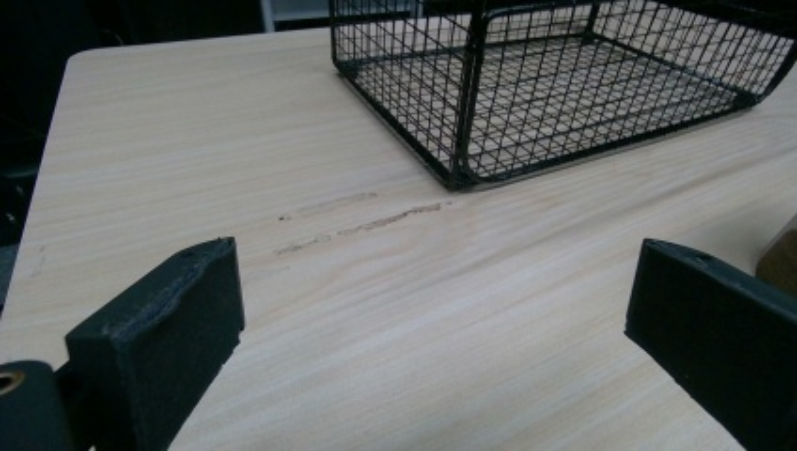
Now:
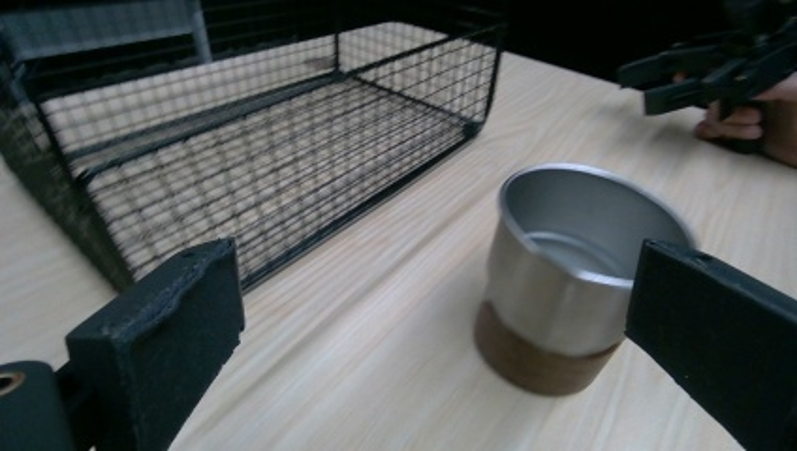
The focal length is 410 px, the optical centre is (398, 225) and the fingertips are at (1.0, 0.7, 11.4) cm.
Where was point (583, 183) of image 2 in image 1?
out of view
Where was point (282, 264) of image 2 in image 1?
[552, 165]
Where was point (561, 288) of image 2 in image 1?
out of view
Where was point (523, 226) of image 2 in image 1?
out of view
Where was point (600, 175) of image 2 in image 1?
out of view
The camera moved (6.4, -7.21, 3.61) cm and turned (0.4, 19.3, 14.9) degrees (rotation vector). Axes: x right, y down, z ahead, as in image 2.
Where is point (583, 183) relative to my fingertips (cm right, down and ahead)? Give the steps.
Match in image 1: out of view, so can't triangulate
Depth ≈ 20.1 cm
Right of the camera = (x - centre x) * depth / focal length = (583 - 398) * 20.1 / 410 = 9.1 cm
Down from the camera = (y - centre y) * depth / focal length = (183 - 225) * 20.1 / 410 = -2.1 cm
From the fingertips = (right, down, depth) - fingertips = (9.1, -2.1, 20.1) - (1.0, 0.7, 11.4) = (8.1, -2.8, 8.7) cm
Would closing now pinch that exact spot? no
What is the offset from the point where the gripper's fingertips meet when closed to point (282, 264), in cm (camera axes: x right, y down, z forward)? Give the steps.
Match in image 1: (552, 165)
Lens distortion: small
Corrected for the turn = (552, 165) rotated by (-0.4, -19.3, -14.9) degrees = (390, 153)
Disparity in y = 153 - 264 = -111 px
Pixels from centre = 153 - 225 = -72 px
Depth = (focal length * move down - pixels from centre * move ahead) / disparity = (410 * (-7.21) - (-72) * 3.61) / (-111) = (-2956.1 - (-259.92)) / (-111) = -2696.18 / (-111) = 24.3 cm
Right of the camera = (x - centre x) * depth / focal length = (282 - 398) * 24.3 / 410 = -6.9 cm
Down from the camera = (y - centre y) * depth / focal length = (264 - 225) * 24.3 / 410 = 2.3 cm
From the fingertips = (right, down, depth) - fingertips = (-6.9, 2.3, 24.3) - (1.0, 0.7, 11.4) = (-7.9, 1.6, 12.9) cm
Would closing now pinch that exact spot? no
